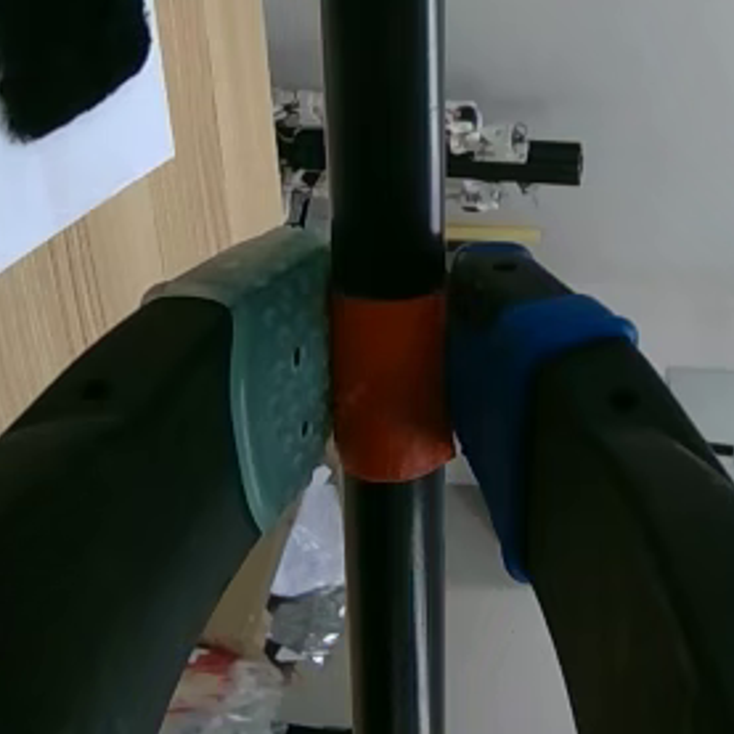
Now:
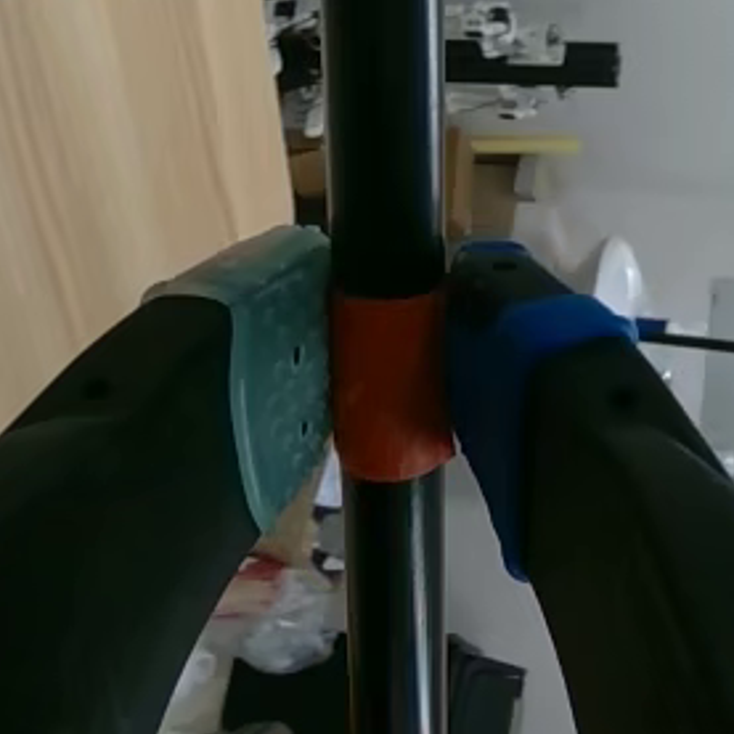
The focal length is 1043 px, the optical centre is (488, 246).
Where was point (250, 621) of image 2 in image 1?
[200, 715]
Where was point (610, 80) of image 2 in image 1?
[572, 178]
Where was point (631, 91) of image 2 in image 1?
[591, 189]
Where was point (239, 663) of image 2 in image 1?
out of view
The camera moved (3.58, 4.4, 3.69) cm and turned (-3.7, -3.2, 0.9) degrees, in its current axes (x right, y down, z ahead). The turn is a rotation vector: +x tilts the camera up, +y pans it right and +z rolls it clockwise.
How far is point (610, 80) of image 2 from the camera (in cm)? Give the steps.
Same point in image 1: (572, 178)
Lens distortion: small
Corrected for the turn = (572, 178) rotated by (3.7, 3.2, -0.9) degrees = (630, 108)
Parallax in y = 108 - 80 = 28 px
Pixels from centre = 108 - 246 = -138 px
Depth = (focal length × move down - pixels from centre × move ahead) / parallax = (1043 × 4.4 - (-138) × 3.69) / 28 = (4589.2 - (-509.22)) / 28 = 5098.42 / 28 = 182.1 cm
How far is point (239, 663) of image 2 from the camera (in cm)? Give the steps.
Same point in image 1: out of view, so can't triangulate
Depth by eye ≈ 220.6 cm
